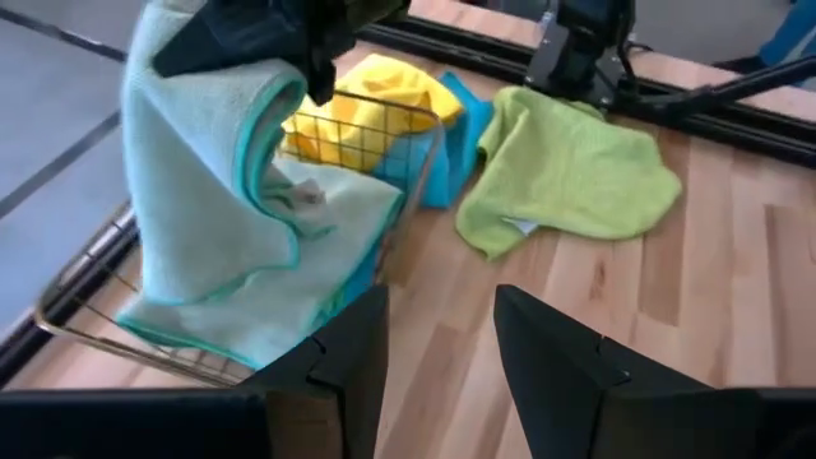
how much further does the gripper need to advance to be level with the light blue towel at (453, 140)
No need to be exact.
17 inches along the approach axis.
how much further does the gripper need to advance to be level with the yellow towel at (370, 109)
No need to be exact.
16 inches along the approach axis.
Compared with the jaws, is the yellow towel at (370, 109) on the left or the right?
The answer is left.
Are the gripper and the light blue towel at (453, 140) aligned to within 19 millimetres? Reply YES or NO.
NO
